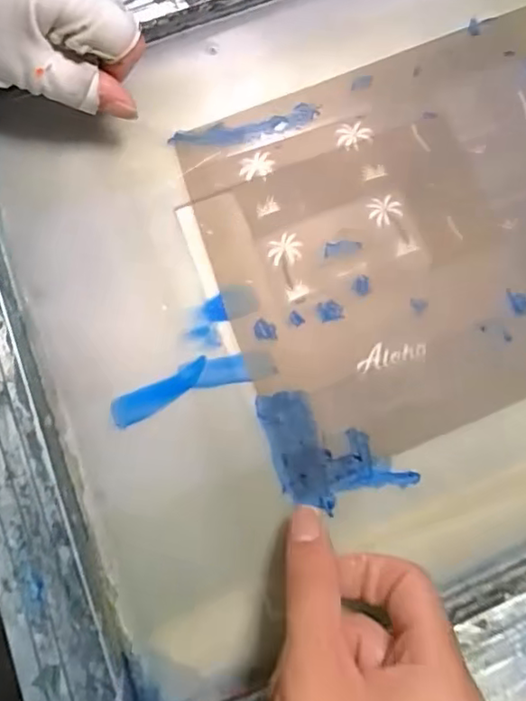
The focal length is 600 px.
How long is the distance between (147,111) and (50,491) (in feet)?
0.647

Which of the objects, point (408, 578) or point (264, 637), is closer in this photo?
point (408, 578)

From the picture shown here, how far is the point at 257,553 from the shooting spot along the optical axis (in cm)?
33.2

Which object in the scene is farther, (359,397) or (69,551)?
(359,397)

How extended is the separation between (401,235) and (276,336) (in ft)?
0.291

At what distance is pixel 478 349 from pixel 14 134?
28.0cm

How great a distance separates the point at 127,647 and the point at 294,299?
0.585ft

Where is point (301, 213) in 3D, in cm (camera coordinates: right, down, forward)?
(2.1, -7.8, 33.0)

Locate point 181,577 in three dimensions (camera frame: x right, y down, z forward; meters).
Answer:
(-0.042, 0.101, 0.332)

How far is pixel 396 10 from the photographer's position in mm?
332

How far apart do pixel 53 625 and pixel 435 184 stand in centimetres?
28.1

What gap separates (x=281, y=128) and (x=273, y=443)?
16.8cm

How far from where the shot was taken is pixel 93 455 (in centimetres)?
32.3

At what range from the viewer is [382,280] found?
0.333 metres

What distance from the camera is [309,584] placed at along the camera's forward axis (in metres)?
0.280

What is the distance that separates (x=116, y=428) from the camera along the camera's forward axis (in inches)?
12.76

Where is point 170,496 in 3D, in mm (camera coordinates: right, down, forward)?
(-48, 66, 330)

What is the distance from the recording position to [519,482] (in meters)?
0.345

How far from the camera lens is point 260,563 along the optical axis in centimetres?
33.2

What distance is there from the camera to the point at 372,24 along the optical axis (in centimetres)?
33.3
